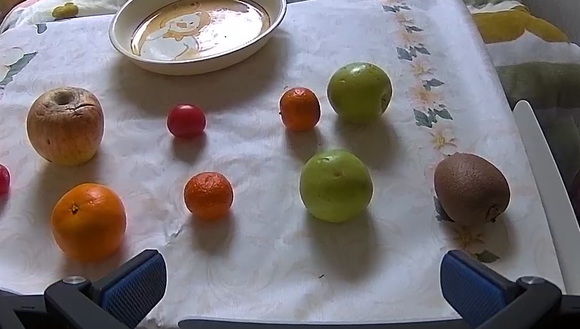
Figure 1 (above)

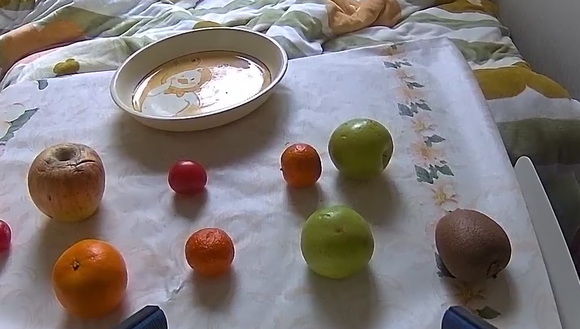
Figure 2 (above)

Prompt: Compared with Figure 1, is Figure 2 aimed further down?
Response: no

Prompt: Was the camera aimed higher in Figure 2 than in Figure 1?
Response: yes

